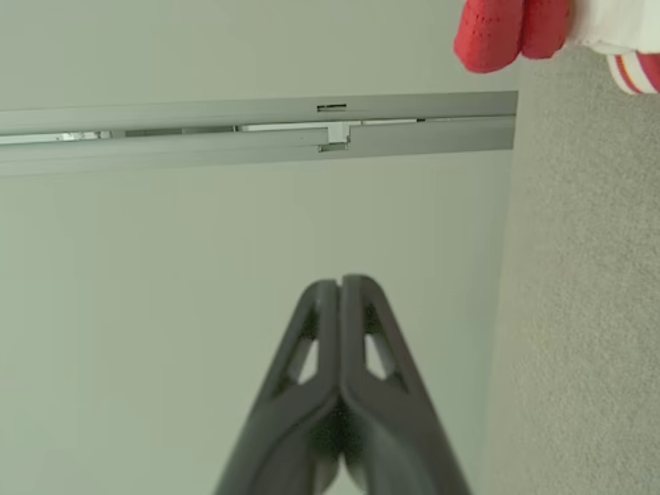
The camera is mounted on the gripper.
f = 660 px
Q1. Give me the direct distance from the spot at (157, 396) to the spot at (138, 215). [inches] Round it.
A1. 10 in

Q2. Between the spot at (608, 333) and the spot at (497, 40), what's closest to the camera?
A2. the spot at (497, 40)

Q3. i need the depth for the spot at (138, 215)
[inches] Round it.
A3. 30 in

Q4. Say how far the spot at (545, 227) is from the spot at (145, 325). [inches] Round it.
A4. 25 in

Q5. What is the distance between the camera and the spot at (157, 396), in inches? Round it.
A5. 34 in

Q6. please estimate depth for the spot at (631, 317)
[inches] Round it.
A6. 9 in

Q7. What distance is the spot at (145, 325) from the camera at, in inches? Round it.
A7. 33 in

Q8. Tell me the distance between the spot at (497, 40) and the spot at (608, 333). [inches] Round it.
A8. 5 in

